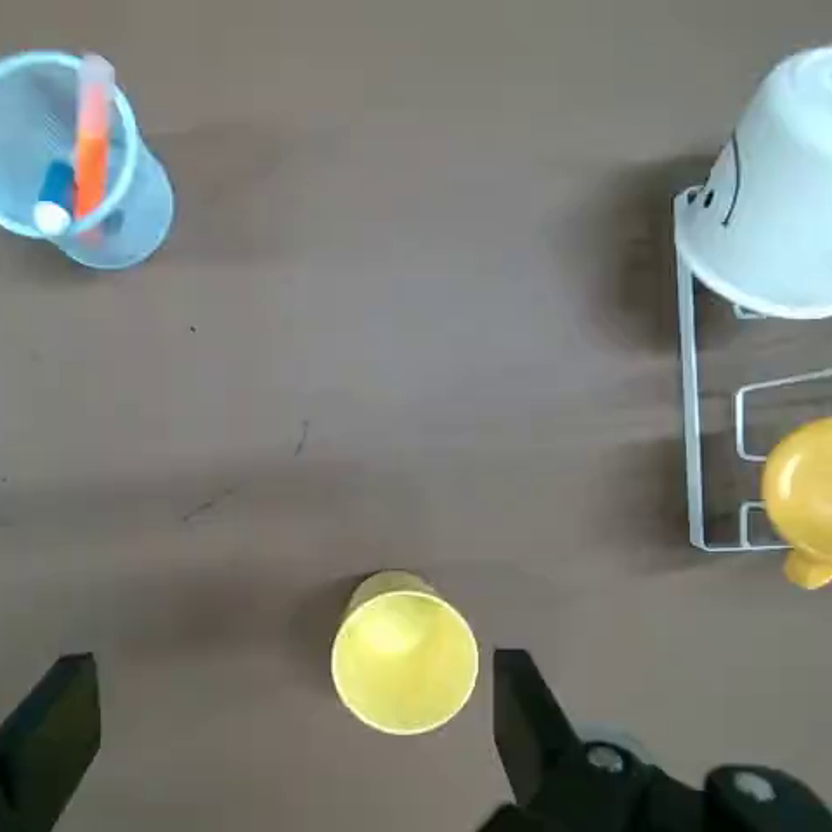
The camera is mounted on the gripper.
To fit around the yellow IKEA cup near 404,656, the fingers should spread 8.0 cm.
